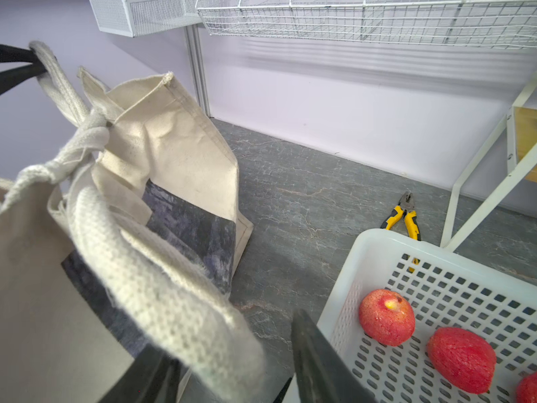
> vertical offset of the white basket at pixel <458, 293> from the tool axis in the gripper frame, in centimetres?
You'd move 12cm down.
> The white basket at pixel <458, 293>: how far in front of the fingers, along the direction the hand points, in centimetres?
Still 11cm.
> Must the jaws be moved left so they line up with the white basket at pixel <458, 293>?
No.
